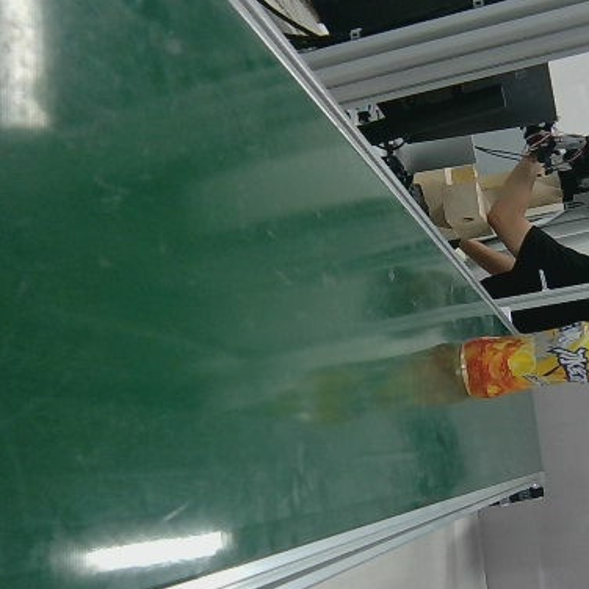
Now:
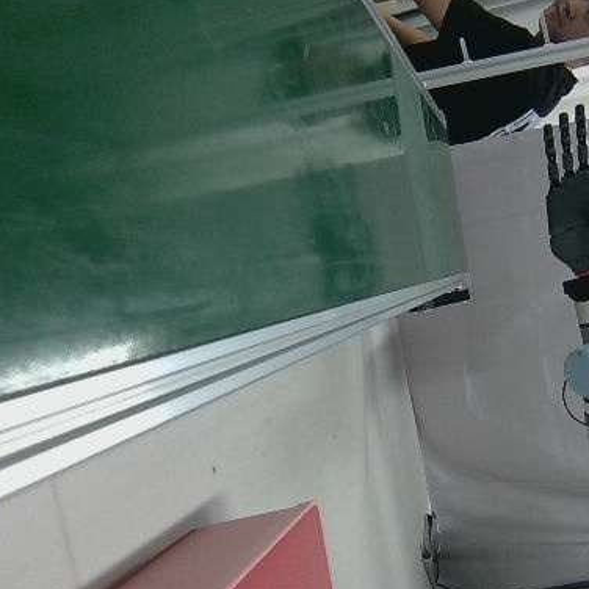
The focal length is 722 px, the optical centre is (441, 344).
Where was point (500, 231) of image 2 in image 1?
[573, 434]
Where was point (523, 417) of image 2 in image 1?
out of view
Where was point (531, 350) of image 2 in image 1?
out of view
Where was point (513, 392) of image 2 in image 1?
[584, 588]
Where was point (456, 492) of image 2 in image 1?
out of view
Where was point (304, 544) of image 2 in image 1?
out of view
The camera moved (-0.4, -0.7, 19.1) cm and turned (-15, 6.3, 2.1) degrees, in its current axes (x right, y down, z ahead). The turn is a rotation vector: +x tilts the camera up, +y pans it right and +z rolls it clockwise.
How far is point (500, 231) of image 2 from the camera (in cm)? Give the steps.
Same point in image 1: (573, 434)
Lens distortion: small
Without the rotation = (573, 434) rotated by (15, -6.3, -2.1) degrees = (492, 240)
Shift in y = 240 - 231 = 9 px, too small to triangulate
Depth ≈ 162.6 cm
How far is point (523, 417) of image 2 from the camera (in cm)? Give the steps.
Same point in image 1: out of view, so can't triangulate
Depth ≈ 163.3 cm
